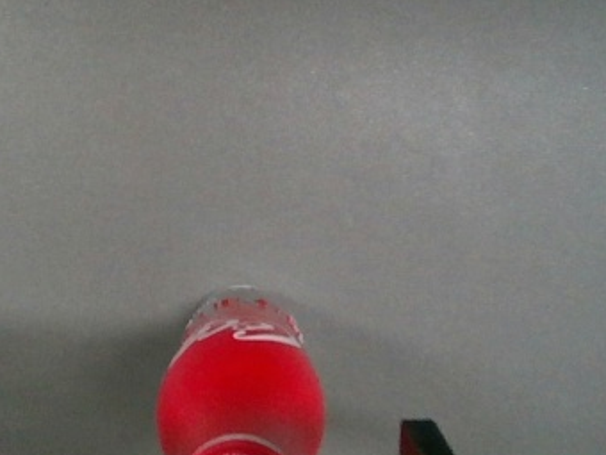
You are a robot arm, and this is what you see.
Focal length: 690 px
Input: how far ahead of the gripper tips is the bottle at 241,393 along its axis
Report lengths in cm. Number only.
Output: 2.0
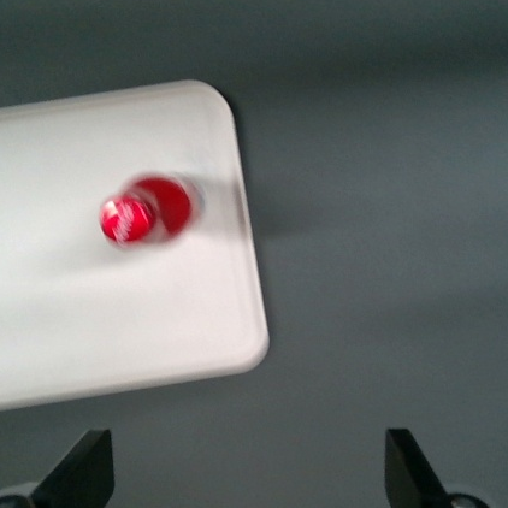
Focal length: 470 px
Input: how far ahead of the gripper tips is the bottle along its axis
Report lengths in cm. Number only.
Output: 11.1
